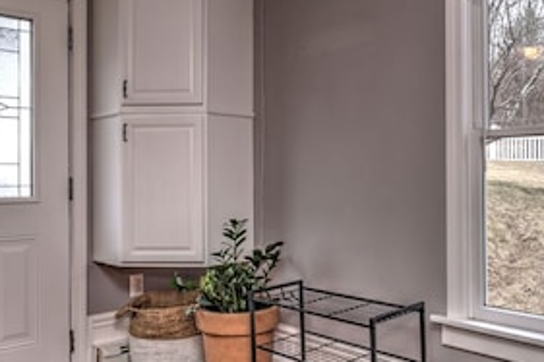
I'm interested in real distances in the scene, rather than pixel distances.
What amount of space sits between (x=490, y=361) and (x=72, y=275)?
2048 mm

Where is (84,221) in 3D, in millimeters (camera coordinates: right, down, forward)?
(-965, 208, 3054)

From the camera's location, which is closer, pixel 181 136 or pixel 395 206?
pixel 395 206

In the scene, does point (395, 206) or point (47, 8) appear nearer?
point (395, 206)

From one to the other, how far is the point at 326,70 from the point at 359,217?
69 centimetres

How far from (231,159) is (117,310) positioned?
1015mm

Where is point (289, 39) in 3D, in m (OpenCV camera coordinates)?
(0.09, -0.69, 2.87)

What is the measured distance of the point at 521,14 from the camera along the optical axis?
2.02m

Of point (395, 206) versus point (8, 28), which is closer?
point (395, 206)

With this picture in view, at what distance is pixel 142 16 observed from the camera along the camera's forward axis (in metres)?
2.87

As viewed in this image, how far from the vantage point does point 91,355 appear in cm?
305

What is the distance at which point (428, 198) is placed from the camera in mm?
2234

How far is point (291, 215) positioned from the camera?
287cm

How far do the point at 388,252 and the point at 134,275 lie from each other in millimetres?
1445

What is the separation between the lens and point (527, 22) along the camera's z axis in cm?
201

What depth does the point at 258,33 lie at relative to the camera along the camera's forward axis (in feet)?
10.00

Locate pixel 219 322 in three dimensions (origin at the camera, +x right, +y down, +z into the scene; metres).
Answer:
(-0.22, 0.61, 2.54)

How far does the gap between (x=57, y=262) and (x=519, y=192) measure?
7.22 feet

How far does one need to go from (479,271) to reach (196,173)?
1412mm

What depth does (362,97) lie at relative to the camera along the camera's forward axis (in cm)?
250

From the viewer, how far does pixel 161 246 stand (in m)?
2.89
